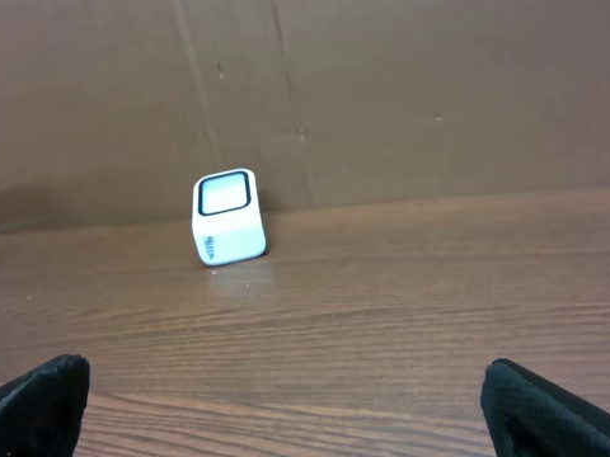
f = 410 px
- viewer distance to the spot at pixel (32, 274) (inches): 24.6
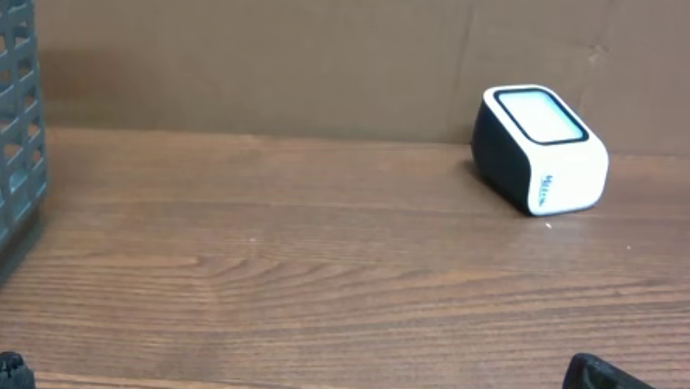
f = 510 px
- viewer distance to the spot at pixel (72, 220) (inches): 16.7
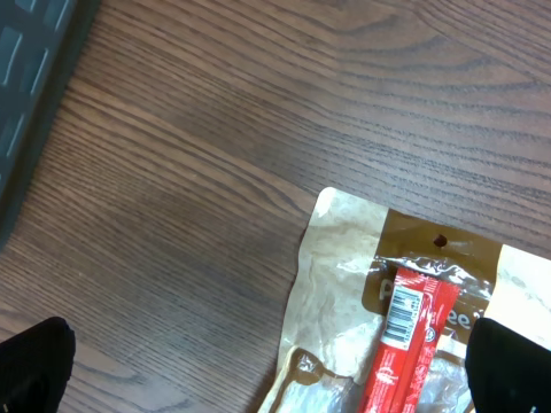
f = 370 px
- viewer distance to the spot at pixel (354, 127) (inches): 9.3
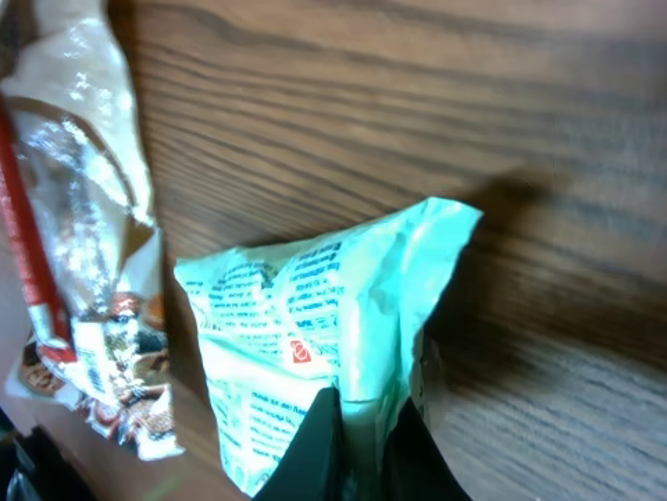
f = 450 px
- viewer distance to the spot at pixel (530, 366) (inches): 4.1
